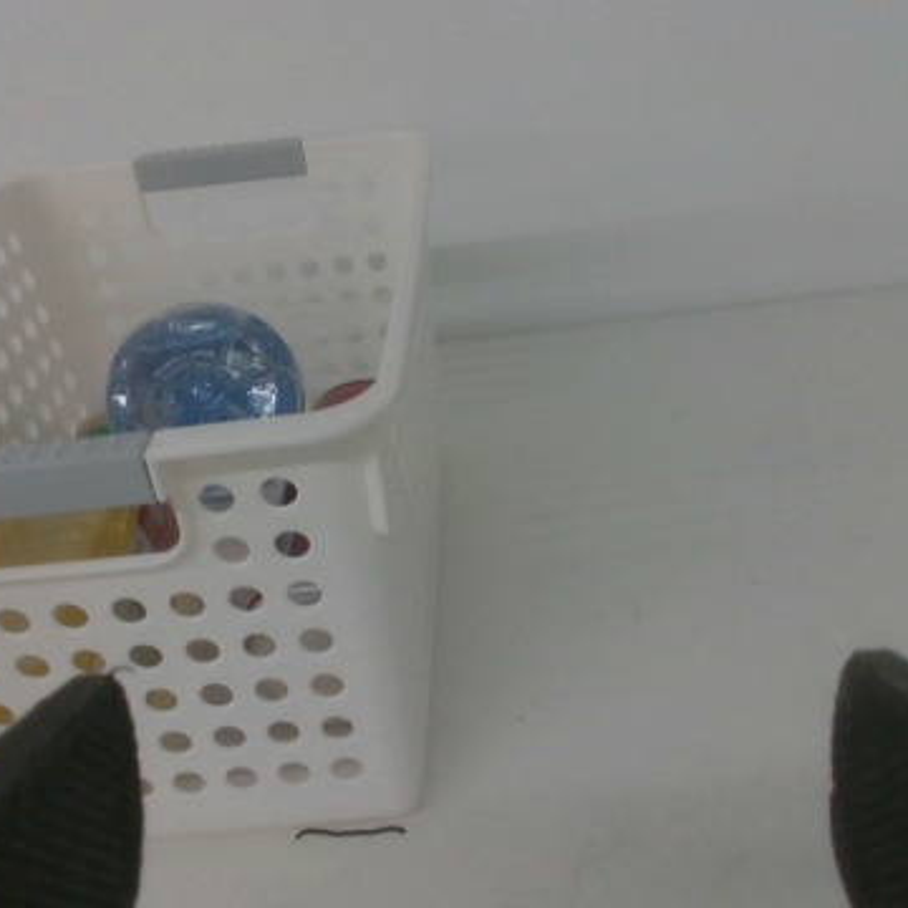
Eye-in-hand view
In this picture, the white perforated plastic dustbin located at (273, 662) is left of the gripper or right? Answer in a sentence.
Aligning the TCP with the white perforated plastic dustbin located at (273, 662) requires a shift to the left.

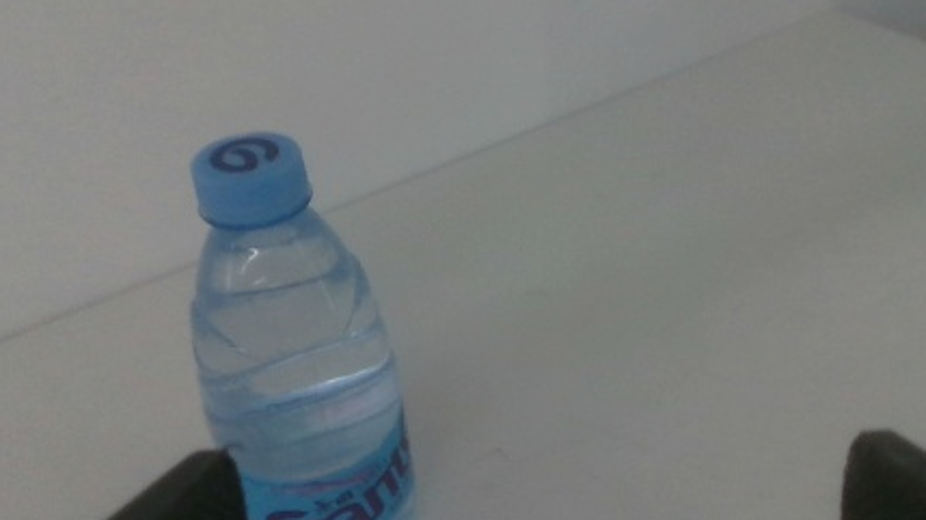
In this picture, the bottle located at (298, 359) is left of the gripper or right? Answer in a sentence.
Aligning the TCP with the bottle located at (298, 359) requires a shift to the left.

